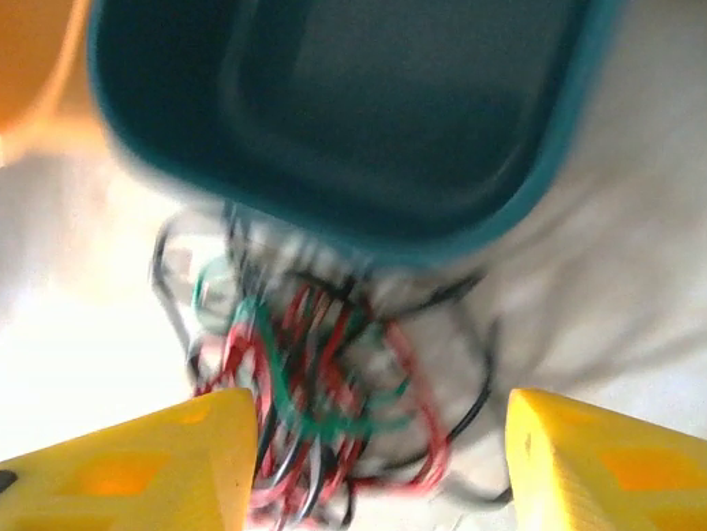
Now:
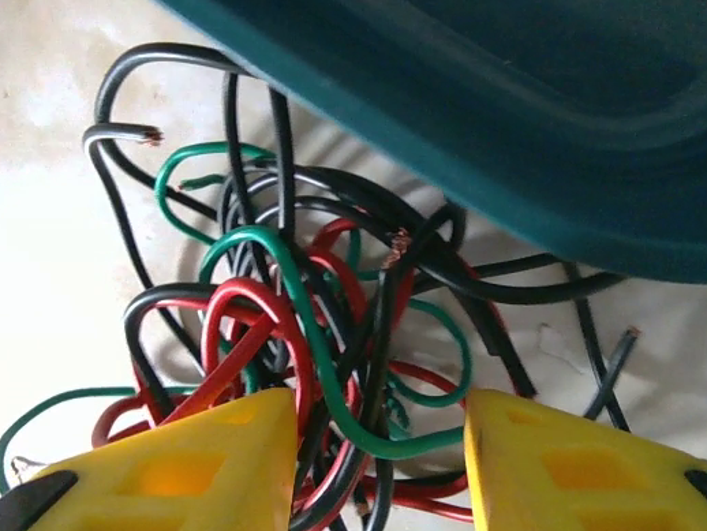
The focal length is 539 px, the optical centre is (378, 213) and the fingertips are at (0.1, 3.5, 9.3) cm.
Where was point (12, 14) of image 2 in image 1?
[91, 218]
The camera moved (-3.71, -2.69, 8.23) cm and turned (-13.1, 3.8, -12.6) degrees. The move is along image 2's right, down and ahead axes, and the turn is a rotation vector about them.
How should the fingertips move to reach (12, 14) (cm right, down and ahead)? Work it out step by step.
Same point in image 1: (91, 218)
Lens distortion: small
Without the rotation = (91, 218) rotated by (13.1, -3.8, 12.6) degrees = (52, 19)
Disparity in x = 52 − 12 = 40 px
Pixels from centre = 52 − 378 = -326 px
Depth = (focal length × move right − pixels from centre × move ahead) / disparity = (539 × (-3.71) − (-326) × 8.23) / 40 = (-1999.69 − (-2682.98)) / 40 = 683.29 / 40 = 17.1 cm
Right of the camera ≈ -11.8 cm
Down from the camera ≈ -6.4 cm
Offset = (right, down, depth) − fingertips = (-11.8, -6.4, 17.1) − (0.1, 3.5, 9.3) = (-11.9, -9.9, 7.8) cm
Would the fingertips close on that exact spot? no
